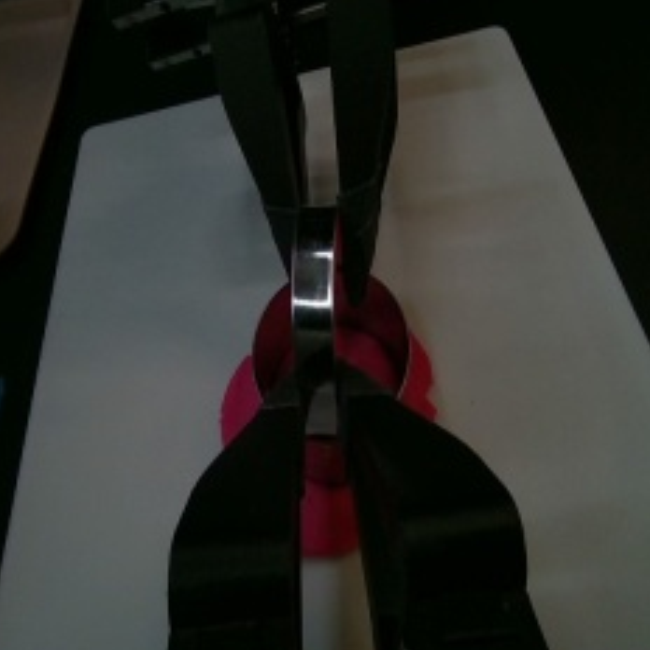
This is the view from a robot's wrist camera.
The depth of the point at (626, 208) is 18.4 centimetres.
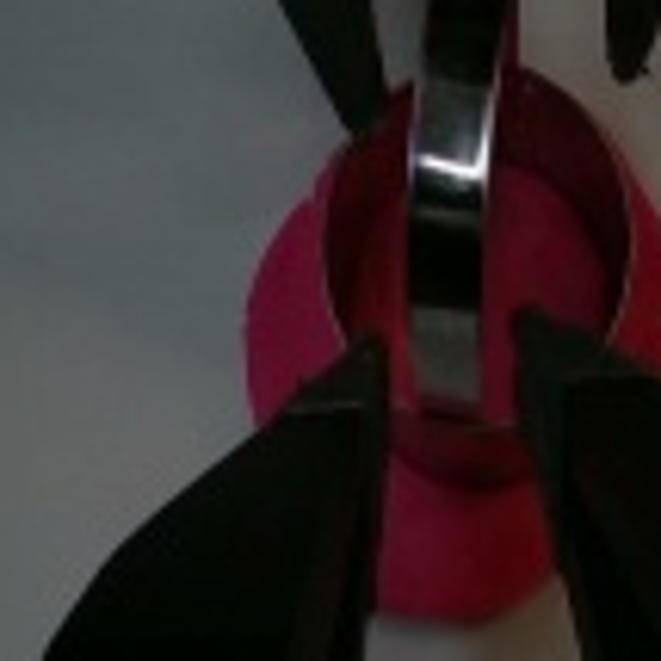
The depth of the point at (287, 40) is 21.6 centimetres.
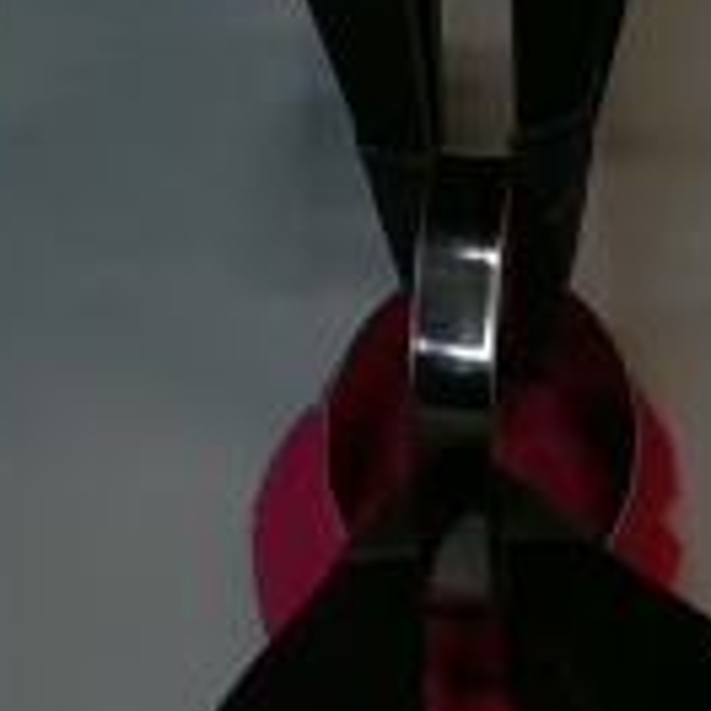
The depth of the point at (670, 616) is 9.7 centimetres.
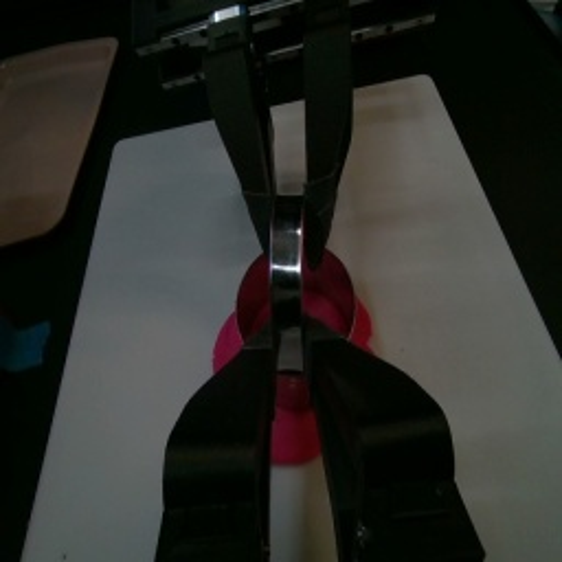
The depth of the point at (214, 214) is 22.3 centimetres.
